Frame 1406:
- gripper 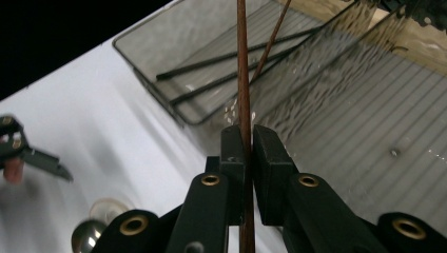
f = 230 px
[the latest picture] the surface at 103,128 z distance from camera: 282 mm
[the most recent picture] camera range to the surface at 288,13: 334 mm
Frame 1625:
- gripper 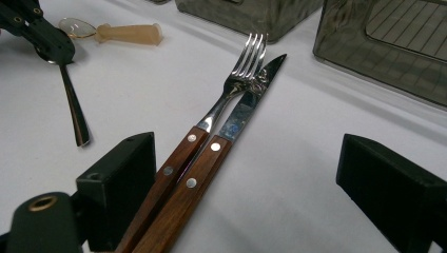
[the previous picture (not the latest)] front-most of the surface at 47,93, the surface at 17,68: The surface at 47,93
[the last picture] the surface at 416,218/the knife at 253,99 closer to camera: The surface at 416,218
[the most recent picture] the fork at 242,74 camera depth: 193 mm
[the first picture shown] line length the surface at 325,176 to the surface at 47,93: 385 mm
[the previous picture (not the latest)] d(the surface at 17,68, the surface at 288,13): 457 mm
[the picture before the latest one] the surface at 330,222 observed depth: 51 mm
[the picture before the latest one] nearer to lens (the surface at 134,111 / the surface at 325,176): The surface at 325,176
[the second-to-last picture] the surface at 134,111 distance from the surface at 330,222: 277 mm
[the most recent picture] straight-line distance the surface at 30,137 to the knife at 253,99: 180 mm
